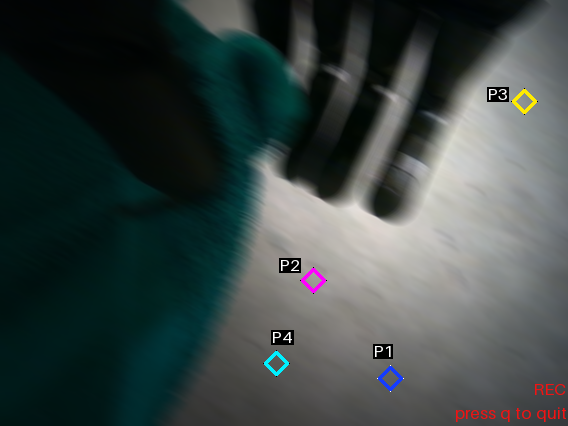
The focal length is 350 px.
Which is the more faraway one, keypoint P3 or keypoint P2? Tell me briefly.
It's keypoint P3.

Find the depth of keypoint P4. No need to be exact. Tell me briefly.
Depth: 52 centimeters.

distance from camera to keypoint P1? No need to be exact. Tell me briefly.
Depth: 56 centimeters.

